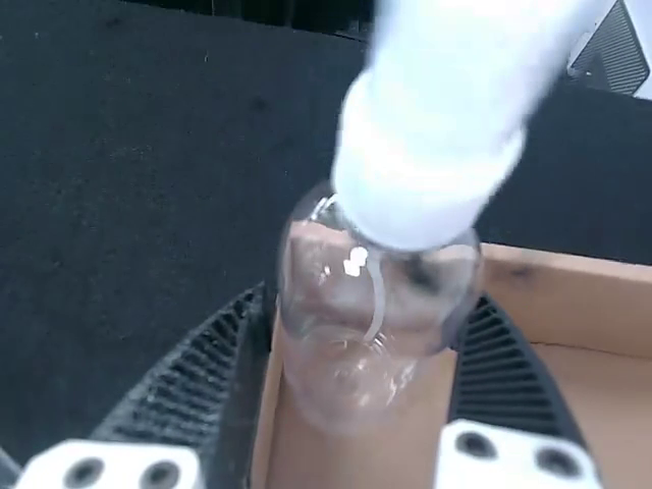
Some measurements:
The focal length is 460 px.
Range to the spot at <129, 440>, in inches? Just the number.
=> 3.2
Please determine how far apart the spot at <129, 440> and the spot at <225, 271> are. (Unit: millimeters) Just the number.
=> 100
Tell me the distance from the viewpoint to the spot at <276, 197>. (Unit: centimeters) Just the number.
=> 19.9
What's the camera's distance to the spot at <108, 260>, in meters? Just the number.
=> 0.178
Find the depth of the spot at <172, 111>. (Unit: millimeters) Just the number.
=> 220
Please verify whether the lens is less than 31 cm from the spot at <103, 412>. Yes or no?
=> Yes
